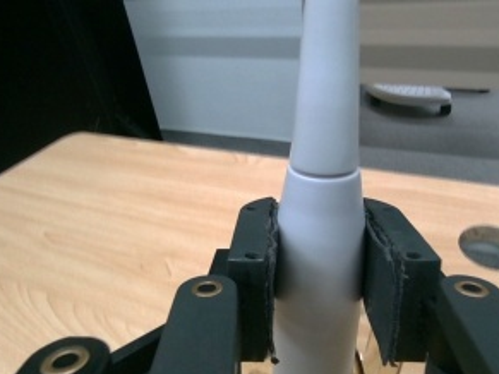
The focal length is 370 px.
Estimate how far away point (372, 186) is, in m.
0.364
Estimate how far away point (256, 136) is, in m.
1.532
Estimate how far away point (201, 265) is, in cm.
30.4
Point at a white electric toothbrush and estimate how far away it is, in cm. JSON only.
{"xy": [321, 218], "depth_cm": 8.5}
